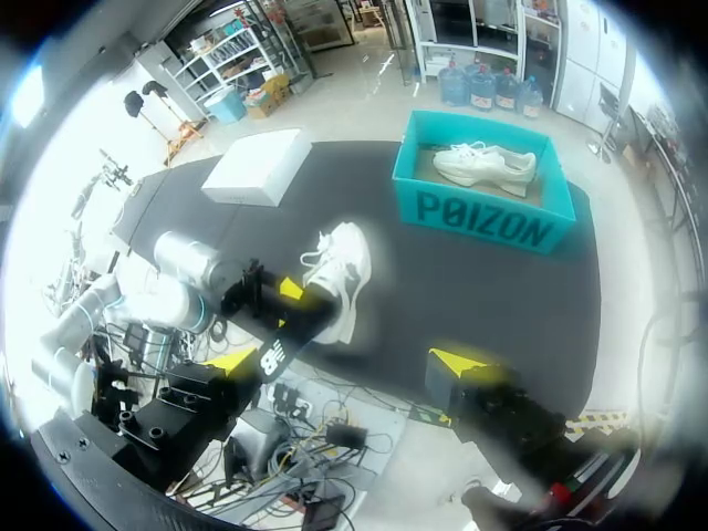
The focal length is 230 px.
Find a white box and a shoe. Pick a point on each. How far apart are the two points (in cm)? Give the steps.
White box: at (254, 172), depth: about 68.2 cm
Shoe: at (340, 271), depth: about 47.4 cm
Difference across the image: about 43.4 cm
Depth difference = 68.2 - 47.4 = 20.8 cm
Distance = sqrt(difference across the image^2 + depth difference^2) = sqrt(43.4^2 + 20.8^2) = 48.1 cm
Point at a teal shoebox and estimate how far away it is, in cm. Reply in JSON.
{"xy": [532, 224], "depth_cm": 35.9}
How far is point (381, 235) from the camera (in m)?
0.572
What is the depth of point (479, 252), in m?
0.482
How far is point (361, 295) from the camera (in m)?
0.531
